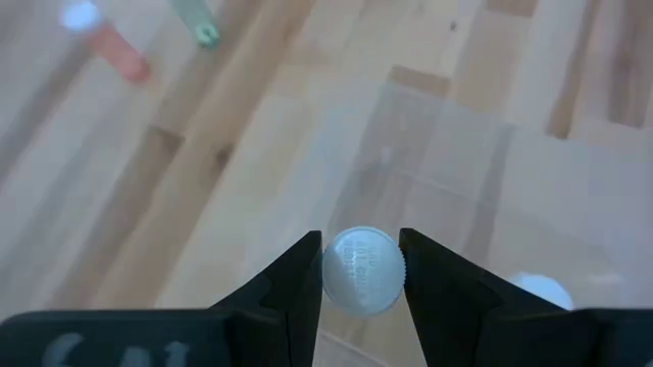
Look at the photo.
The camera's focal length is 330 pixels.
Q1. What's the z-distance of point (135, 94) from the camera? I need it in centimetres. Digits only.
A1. 28.5

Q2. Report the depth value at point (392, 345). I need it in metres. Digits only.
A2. 0.201

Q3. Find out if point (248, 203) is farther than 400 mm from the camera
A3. No.

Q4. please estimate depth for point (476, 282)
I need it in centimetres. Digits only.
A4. 6.7

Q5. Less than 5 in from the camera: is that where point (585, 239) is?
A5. No.

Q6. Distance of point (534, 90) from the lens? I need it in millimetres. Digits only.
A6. 242

